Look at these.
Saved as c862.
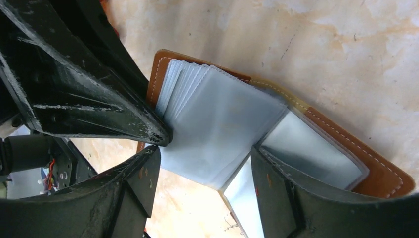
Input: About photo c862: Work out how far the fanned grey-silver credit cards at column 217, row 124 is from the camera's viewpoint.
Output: 13.6 centimeters.
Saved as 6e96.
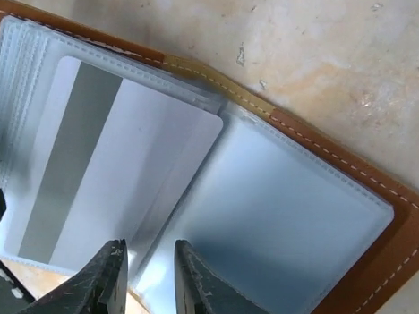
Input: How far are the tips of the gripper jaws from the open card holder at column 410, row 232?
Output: 8.6 centimeters.
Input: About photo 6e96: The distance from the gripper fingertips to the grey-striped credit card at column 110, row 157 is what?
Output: 3.9 centimeters.
